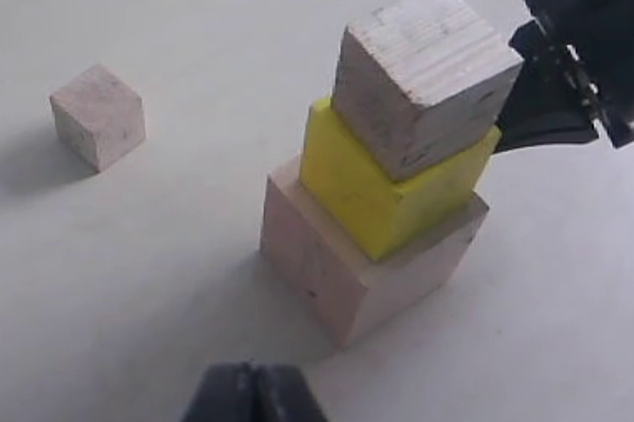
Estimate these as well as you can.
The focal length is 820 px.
Toward which side of the image, left or right, must the grainy wood cube @ [97, 110] move to be horizontally centred?
right
Toward which side of the frame must the yellow cube @ [382, 212] be moved to get to the grainy wood cube @ [97, 110]? Say left or right.
left
Is the grainy wood cube @ [97, 110] less wide than 2.3cm? Return a boolean.
false
In this photo, which way must the grainy wood cube @ [97, 110] travel vertically to reach the yellow cube @ [382, 212]: up or down?
down
